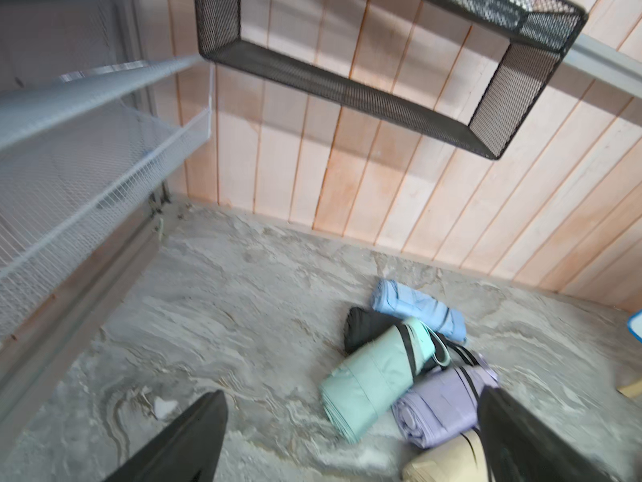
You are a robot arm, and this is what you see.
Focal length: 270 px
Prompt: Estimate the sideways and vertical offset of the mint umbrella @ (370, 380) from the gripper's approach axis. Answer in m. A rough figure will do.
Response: 0.02 meters to the right, then 0.18 meters down

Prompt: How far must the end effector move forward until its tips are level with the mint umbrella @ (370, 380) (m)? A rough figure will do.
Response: About 0.15 meters

